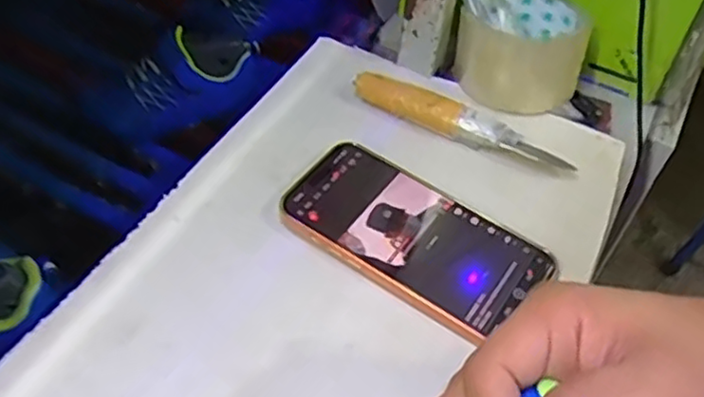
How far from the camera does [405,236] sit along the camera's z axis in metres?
0.41

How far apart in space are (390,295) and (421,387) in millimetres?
55

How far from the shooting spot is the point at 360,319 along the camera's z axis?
15.11 inches

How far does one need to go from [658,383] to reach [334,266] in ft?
0.72

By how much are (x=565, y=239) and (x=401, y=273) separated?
4.59 inches

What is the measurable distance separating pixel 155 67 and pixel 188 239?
0.604 ft

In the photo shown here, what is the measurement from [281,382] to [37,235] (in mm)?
243

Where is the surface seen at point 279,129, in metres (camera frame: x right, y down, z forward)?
(-0.051, -0.048, 0.473)

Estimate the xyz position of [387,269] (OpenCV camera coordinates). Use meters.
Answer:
(0.021, 0.041, 0.395)

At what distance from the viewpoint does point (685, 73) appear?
0.55 metres

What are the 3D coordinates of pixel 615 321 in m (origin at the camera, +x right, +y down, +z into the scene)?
(0.093, 0.043, 0.238)

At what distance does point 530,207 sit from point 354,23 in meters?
0.30

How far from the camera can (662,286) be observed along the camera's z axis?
1302mm

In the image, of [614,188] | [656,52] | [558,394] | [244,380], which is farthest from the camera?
[656,52]

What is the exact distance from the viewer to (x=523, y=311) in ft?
0.82

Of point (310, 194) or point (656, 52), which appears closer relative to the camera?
point (310, 194)

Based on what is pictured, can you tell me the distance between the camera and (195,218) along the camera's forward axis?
1.391 feet

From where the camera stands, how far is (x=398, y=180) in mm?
444

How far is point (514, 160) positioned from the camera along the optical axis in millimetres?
466

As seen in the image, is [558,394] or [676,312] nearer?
[558,394]

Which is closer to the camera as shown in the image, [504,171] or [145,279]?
[145,279]

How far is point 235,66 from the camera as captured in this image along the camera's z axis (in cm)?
55.1

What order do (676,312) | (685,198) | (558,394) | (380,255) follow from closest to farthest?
(558,394) < (676,312) < (380,255) < (685,198)
